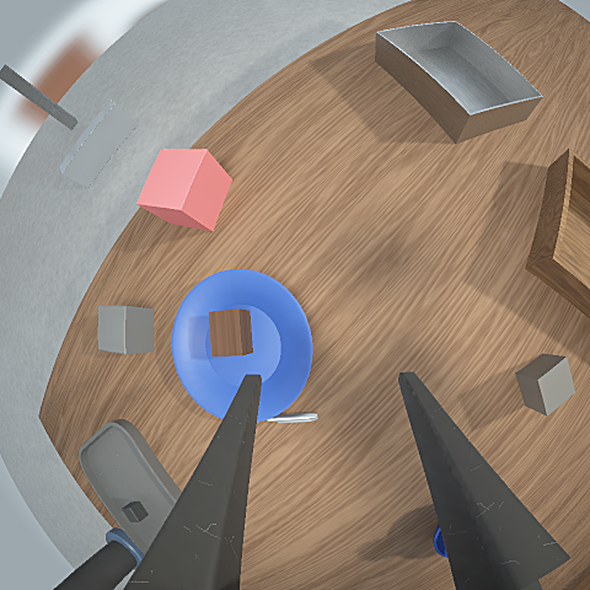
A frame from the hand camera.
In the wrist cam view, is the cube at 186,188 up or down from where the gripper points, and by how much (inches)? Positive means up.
3.1
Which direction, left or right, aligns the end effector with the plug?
left
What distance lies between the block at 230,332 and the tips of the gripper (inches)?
5.5
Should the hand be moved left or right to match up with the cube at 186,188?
left
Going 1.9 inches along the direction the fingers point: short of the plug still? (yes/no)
yes
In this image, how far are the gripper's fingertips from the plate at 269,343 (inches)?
5.7
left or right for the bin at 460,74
right
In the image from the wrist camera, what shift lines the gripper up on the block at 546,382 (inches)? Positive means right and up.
7.8, -2.6
